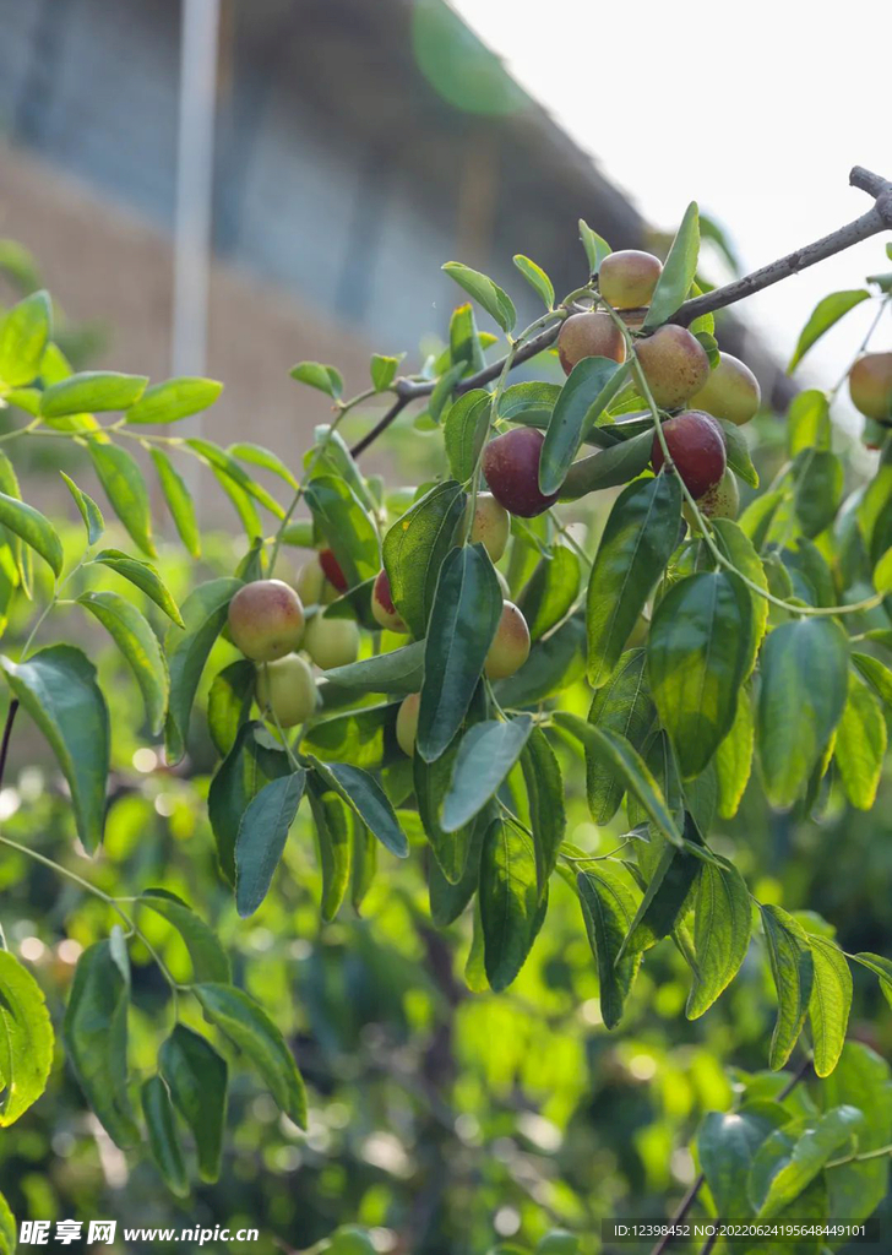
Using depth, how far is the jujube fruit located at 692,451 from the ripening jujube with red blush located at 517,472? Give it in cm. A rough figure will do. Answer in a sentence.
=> The 3D distance between the jujube fruit located at 692,451 and the ripening jujube with red blush located at 517,472 comes to 5 centimeters.
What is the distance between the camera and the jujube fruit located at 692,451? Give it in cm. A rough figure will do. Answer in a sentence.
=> The distance between the camera and the jujube fruit located at 692,451 comes out to 55 centimeters.
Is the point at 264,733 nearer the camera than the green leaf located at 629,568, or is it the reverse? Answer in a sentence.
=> Of the green leaf located at 629,568 and the point at 264,733, the one nearer the lens is the green leaf located at 629,568.
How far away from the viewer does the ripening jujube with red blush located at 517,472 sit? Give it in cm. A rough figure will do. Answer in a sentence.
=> Seen from the camera, the ripening jujube with red blush located at 517,472 lies at a depth of 57 centimeters.
